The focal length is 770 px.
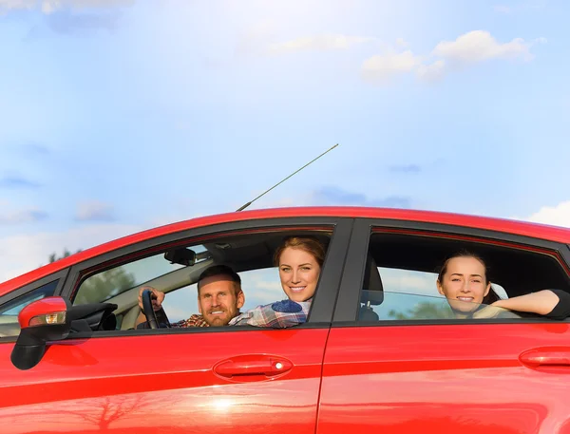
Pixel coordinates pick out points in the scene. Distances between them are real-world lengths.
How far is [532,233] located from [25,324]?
6.47 ft

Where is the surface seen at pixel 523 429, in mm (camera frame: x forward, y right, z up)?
(2625, 814, -725)

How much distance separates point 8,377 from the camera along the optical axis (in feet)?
9.68

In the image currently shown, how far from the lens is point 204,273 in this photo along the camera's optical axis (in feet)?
12.2

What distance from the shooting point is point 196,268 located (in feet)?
12.2

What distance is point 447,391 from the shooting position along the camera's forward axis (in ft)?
8.78

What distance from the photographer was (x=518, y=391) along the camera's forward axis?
2680 mm

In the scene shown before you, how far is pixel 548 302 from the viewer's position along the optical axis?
9.46 ft

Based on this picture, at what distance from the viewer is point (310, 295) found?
10.6 feet

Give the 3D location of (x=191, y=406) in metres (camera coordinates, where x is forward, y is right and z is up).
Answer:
(2.74, -0.33, -0.68)

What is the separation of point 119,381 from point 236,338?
17.9 inches

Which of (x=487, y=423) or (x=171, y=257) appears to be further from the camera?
(x=171, y=257)

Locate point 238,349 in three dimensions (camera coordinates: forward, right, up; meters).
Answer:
(2.83, -0.17, -0.48)

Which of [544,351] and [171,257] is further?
[171,257]

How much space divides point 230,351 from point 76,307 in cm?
71

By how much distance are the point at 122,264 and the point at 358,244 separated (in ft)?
3.25

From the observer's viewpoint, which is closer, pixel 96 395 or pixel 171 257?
pixel 96 395

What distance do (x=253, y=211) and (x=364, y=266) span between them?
539mm

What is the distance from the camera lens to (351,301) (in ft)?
9.51

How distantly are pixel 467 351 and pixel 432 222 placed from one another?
21.7 inches

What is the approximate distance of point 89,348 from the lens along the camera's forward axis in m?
2.96
